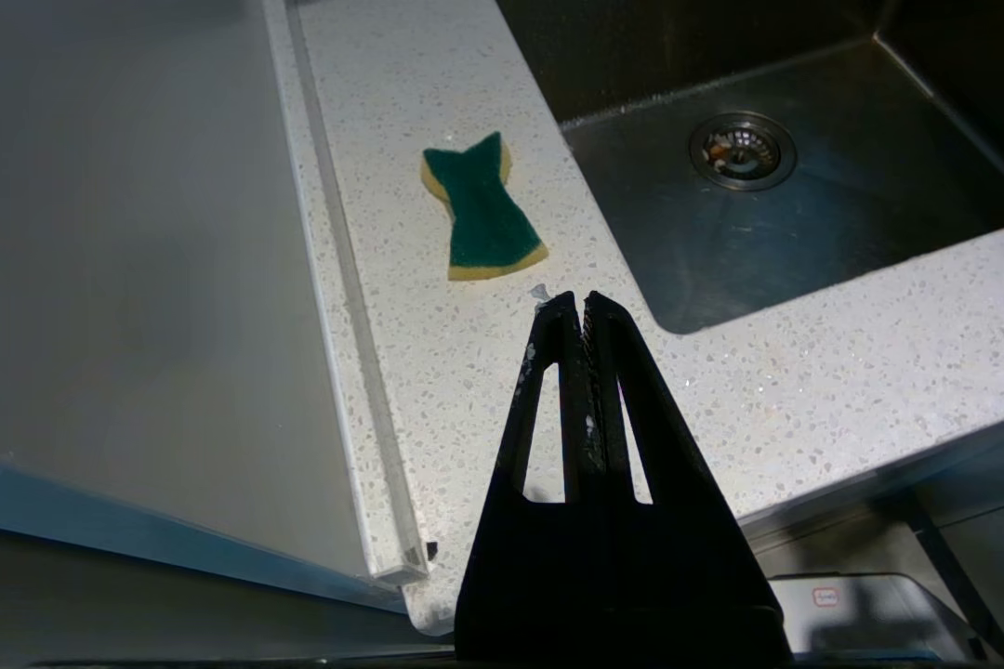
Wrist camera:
(1) For a grab at the centre of this view, which way should the robot correct to get the round drain, left or right?
Solution: right
(2) With col = int(2 * x / width), which index would the round drain get, column 1 or column 0?
Solution: column 1
(3) If a sonar at the camera pinged, whose echo would come back last, the round drain or the sponge?
Solution: the round drain
